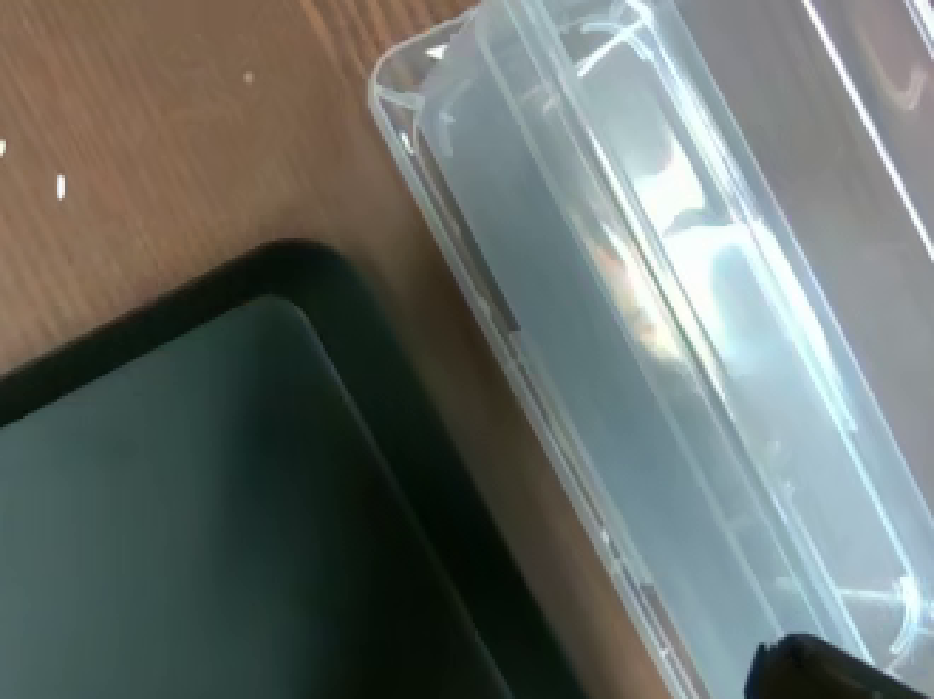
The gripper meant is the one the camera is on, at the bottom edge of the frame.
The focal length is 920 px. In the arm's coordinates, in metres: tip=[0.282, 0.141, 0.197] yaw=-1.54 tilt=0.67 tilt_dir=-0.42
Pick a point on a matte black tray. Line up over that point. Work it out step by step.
Matte black tray: pixel (174, 533)
Going straight down, the gripper lands at: (126, 553)
Offset right in the image ≈ 0.015 m
Offset up in the image ≈ 0.007 m
Image right, in the arm's axes = (cos(yaw), sin(yaw)) = (cos(-1.54), sin(-1.54)) = (0.031, -1.000)
Image up, in the arm's axes = (-sin(yaw), cos(yaw)) = (1.000, 0.031)
Move = offset right * image right + offset up * image up = 0.015 * (0.031, -1.000) + 0.007 * (1.000, 0.031) = (0.007, -0.015) m
Goal = tip + move = (0.282, 0.141) + (0.007, -0.015) = (0.289, 0.126) m
Distance to move = sqrt(0.007^2 + (-0.015)^2) = 0.017 m
Lined up before the move (within 0.02 m)? 0.017 < 0.02, so yes
